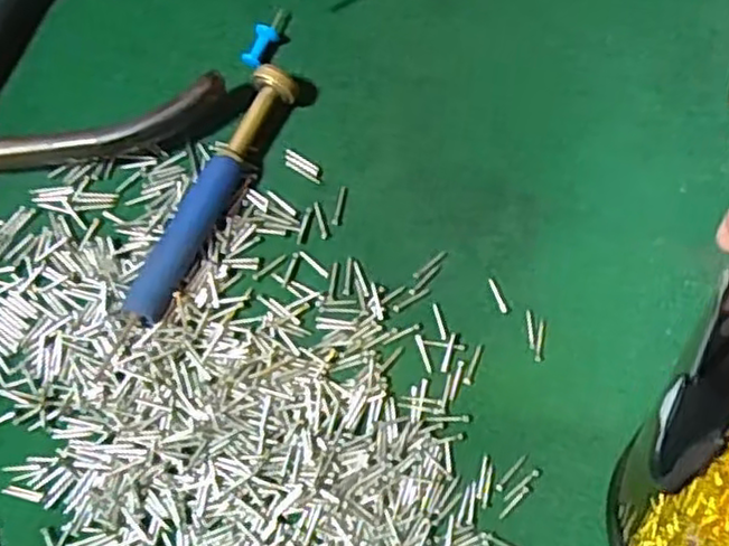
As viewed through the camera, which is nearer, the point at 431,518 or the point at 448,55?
the point at 431,518

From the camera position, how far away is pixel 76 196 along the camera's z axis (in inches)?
9.57

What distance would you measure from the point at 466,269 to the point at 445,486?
0.064 meters

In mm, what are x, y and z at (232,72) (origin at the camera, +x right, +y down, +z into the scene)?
(-43, -65, 253)

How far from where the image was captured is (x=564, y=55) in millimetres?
252

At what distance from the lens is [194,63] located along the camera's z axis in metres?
0.255

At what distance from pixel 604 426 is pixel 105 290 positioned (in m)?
0.153

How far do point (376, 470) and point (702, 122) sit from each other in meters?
0.148

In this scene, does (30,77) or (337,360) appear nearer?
(337,360)

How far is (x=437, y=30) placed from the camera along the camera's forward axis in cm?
25.4

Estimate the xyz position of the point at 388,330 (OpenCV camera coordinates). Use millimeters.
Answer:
(7, 17, 233)

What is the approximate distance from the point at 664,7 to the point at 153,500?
221 mm

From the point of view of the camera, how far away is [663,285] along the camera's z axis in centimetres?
23.4

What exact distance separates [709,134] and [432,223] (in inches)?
3.58

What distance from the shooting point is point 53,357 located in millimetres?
232

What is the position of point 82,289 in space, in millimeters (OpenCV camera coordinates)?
(-86, 5, 236)

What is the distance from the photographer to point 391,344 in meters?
0.232

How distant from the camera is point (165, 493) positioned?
0.730 feet

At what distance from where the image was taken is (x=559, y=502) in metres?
0.221

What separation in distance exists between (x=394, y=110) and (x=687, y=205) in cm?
9.5
